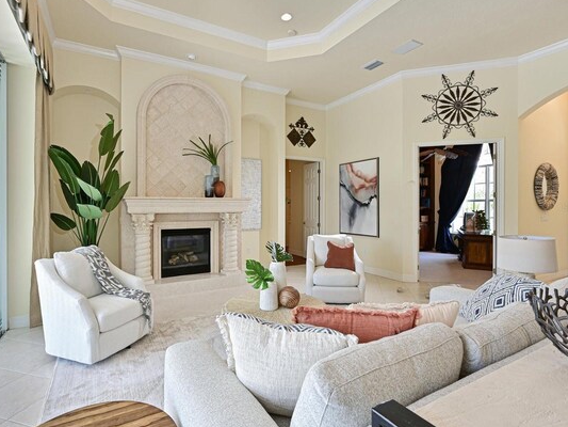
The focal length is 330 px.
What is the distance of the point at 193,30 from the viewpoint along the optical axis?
4.10 metres

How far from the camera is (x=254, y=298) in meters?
3.04

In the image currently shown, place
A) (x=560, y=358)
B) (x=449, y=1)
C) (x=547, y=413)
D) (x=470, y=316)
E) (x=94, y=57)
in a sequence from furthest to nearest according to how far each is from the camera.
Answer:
(x=94, y=57), (x=449, y=1), (x=470, y=316), (x=560, y=358), (x=547, y=413)

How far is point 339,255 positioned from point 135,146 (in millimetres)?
3111

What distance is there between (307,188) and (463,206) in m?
4.39

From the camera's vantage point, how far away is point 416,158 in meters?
5.43

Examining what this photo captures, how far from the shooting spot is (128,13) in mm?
3660

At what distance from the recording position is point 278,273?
2.86 metres

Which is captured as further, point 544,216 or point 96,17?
point 544,216

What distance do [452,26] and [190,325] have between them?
14.5 feet

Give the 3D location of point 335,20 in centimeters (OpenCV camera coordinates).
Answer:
(62, -240, 411)

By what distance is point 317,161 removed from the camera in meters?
6.98

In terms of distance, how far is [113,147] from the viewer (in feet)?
12.6

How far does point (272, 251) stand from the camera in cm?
302

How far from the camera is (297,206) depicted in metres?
8.09

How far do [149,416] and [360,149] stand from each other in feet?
18.6

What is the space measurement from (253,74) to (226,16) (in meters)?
1.25

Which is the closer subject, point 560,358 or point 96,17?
point 560,358

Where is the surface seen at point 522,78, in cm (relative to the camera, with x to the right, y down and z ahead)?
(334, -190, 483)

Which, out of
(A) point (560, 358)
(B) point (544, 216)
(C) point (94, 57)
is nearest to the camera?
(A) point (560, 358)

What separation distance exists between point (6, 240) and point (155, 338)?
5.83 ft

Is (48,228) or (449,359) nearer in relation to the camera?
(449,359)

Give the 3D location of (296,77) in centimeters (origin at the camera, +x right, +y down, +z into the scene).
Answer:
(19, -220, 531)
